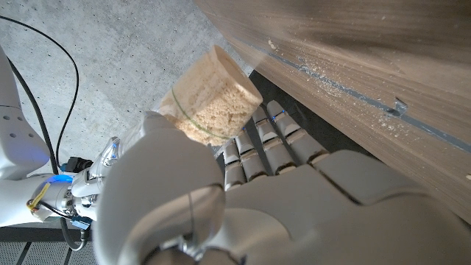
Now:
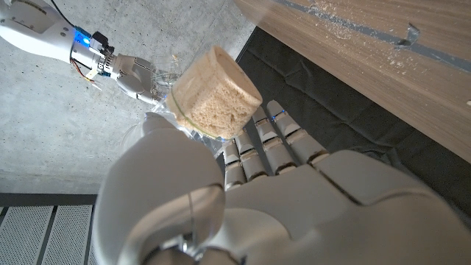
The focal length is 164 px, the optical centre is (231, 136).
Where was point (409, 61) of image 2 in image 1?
[400, 127]
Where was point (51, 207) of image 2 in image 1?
[23, 243]
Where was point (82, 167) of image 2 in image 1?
hidden
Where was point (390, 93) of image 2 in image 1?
[385, 149]
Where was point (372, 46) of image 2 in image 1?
[362, 107]
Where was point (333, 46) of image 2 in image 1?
[324, 99]
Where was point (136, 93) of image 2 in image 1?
moved
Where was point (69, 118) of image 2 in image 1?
[62, 147]
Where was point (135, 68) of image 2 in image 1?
moved
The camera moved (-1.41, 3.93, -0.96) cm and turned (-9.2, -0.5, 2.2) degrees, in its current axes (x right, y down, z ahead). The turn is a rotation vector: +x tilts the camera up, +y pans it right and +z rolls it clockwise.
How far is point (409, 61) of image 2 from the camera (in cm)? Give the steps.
Same point in image 1: (400, 127)
Lens distortion: small, but non-square pixels can throw off triangulation
Estimated depth ≈ 22.5 cm
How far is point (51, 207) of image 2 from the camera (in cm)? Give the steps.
Same point in image 1: (23, 243)
Lens distortion: small, but non-square pixels can throw off triangulation
Estimated depth ≈ 103.5 cm
